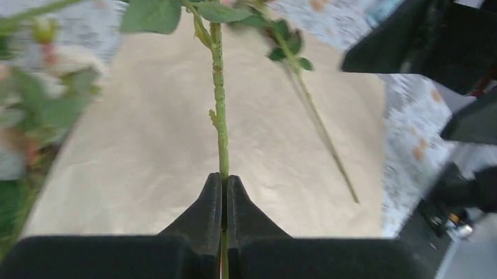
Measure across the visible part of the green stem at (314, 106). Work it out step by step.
Real span ≈ 34.0 cm
Edges: (279, 33), (359, 202)
Span in the image = √((359 − 279)² + (202 − 33)²) = 187 px
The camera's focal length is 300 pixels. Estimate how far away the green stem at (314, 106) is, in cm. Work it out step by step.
Distance from the camera = focal length × real span / span in the image = 300 × 34.0 / 187 = 54.5 cm
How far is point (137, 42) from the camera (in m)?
0.44
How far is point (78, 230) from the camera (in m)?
0.32
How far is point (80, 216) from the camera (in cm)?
32.5
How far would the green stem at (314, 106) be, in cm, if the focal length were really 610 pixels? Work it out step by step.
Distance from the camera = focal length × real span / span in the image = 610 × 34.0 / 187 = 110.9 cm
